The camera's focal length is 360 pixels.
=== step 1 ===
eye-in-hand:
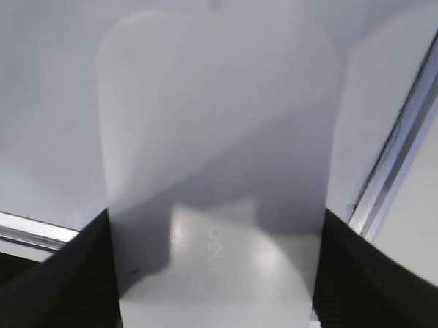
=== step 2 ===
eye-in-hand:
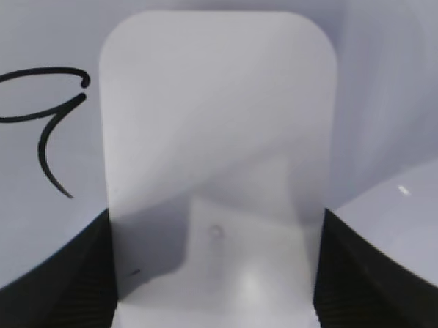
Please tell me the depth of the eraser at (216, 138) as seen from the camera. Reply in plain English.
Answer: The eraser at (216, 138) lies at roughly 9.2 centimeters from the camera.
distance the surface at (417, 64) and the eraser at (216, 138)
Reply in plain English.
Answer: The 3D distance between the surface at (417, 64) and the eraser at (216, 138) comes to 7.2 centimeters.
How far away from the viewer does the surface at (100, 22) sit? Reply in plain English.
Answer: Looking through the camera, the surface at (100, 22) is about 11.1 centimeters away.
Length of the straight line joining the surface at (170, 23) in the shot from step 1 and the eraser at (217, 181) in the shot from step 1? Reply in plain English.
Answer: The distance separating the surface at (170, 23) in the shot from step 1 and the eraser at (217, 181) in the shot from step 1 is roughly 4.1 centimeters.
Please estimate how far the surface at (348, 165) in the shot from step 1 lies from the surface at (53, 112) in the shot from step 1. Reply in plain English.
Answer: distance from the surface at (348, 165) in the shot from step 1 to the surface at (53, 112) in the shot from step 1 is roughly 17.4 centimeters
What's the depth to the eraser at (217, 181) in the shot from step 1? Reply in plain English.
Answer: Measured from the camera, the eraser at (217, 181) in the shot from step 1 is 9.6 centimeters away.
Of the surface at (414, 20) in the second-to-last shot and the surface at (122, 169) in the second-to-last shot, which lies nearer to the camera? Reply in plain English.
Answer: Between the surface at (414, 20) in the second-to-last shot and the surface at (122, 169) in the second-to-last shot, the lens is nearest to the surface at (122, 169) in the second-to-last shot.
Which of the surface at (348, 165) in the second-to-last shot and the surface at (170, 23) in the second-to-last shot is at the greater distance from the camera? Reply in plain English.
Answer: Between the surface at (348, 165) in the second-to-last shot and the surface at (170, 23) in the second-to-last shot, the more distant from the lens is the surface at (348, 165) in the second-to-last shot.
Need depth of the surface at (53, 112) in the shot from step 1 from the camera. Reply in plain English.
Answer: The picture puts the surface at (53, 112) in the shot from step 1 at a depth of 20.5 centimeters.
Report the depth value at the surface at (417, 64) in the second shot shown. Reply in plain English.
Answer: In camera coordinates, the surface at (417, 64) in the second shot shown has a depth of 11.4 centimeters.
